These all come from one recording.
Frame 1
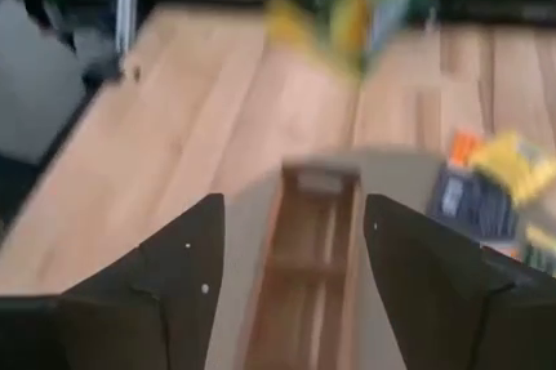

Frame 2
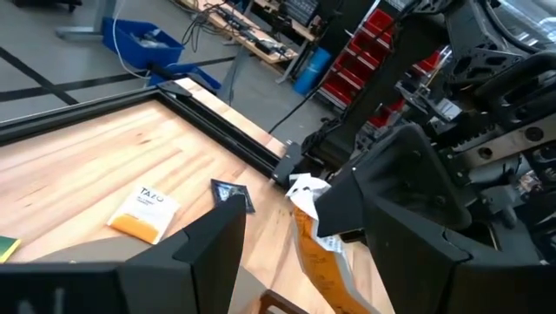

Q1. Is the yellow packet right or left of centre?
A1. left

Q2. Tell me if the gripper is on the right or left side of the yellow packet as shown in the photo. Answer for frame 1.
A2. left

